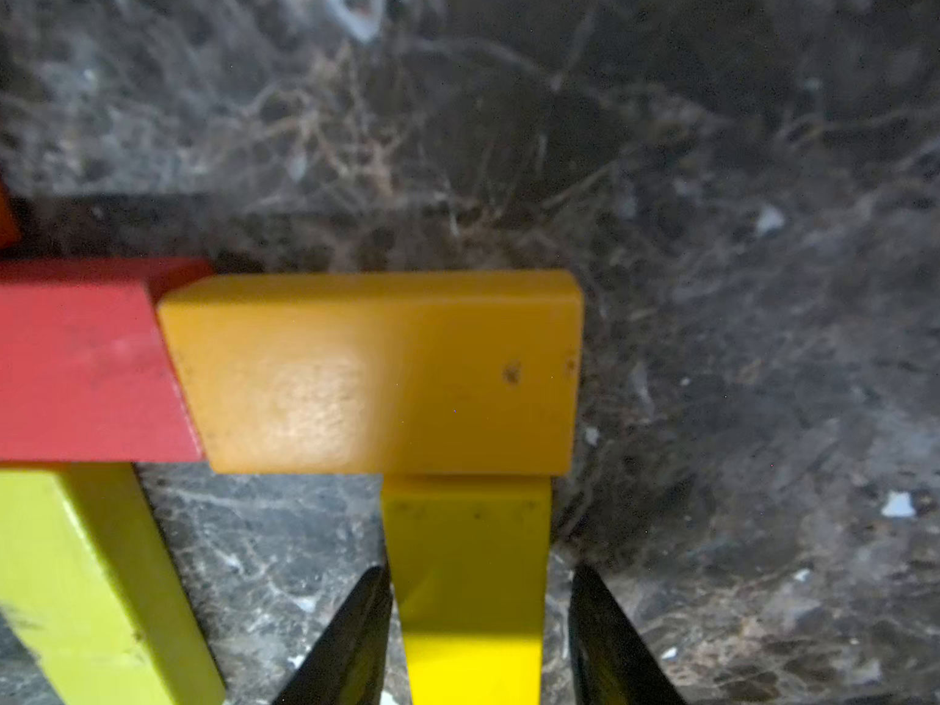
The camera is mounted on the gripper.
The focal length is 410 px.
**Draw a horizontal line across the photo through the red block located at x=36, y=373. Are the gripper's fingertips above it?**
no

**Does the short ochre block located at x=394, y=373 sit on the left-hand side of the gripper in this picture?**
yes

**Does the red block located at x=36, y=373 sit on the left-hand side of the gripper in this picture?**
yes

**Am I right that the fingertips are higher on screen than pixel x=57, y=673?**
yes

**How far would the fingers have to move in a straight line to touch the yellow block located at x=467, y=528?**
30 millimeters

